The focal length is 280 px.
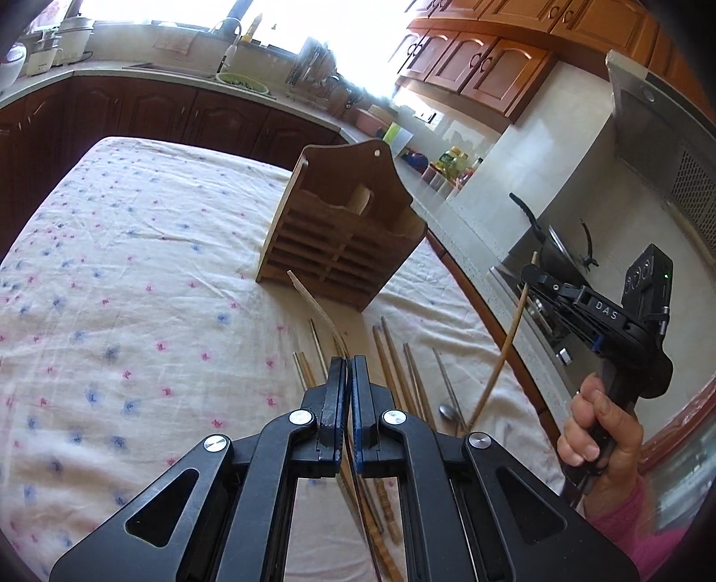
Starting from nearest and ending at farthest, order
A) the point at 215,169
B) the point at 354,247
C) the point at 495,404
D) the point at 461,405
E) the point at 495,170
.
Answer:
the point at 354,247
the point at 461,405
the point at 495,404
the point at 215,169
the point at 495,170

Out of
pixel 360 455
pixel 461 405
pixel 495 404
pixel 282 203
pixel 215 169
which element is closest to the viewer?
pixel 360 455

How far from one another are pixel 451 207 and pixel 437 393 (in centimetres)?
90.0

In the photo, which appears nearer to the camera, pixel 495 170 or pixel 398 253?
pixel 398 253

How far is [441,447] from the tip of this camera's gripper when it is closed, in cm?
7.1

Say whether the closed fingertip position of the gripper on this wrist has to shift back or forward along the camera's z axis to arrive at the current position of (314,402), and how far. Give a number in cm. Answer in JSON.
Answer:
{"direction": "back", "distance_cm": 4.2}

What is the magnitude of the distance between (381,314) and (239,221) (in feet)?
0.760

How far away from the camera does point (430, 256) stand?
63.1cm

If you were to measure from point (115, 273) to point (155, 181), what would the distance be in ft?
0.646

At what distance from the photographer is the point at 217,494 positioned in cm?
4.7

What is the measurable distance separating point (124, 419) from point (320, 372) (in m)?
0.179

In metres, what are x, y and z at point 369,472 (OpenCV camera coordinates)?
(0.007, 0.047, 0.062)

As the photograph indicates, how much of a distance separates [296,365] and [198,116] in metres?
1.235

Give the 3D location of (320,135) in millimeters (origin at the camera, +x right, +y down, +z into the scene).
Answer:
(-119, -773, 1194)

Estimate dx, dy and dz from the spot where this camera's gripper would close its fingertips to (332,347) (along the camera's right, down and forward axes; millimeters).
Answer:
(-12, 21, 154)

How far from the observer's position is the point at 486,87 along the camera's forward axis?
808 mm

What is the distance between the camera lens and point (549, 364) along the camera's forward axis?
450 millimetres

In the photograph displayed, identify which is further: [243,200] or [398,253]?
[243,200]

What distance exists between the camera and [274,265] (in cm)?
28.5

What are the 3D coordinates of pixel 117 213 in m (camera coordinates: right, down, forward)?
(-0.273, -0.097, 0.238)

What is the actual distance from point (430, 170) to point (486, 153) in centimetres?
33.2

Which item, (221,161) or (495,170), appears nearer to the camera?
(221,161)

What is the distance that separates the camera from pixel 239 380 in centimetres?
20.5

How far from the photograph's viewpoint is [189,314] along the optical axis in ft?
0.721

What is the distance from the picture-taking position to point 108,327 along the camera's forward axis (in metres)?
0.163

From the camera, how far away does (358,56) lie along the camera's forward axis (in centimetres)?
139.2

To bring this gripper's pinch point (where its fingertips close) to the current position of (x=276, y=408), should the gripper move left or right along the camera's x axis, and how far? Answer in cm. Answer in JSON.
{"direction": "left", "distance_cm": 5.5}
